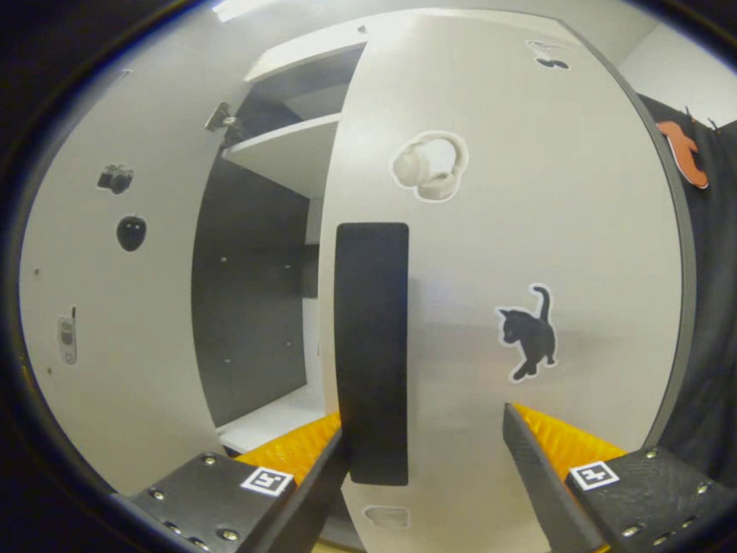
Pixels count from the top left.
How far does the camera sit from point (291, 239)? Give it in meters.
approx. 0.52 m
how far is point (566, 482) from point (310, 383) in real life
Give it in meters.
approx. 0.55 m
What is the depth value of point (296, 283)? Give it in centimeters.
approx. 53 cm
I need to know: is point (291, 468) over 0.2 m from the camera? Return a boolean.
false
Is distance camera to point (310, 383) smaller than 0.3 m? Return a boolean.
false
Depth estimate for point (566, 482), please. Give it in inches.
approx. 2 in
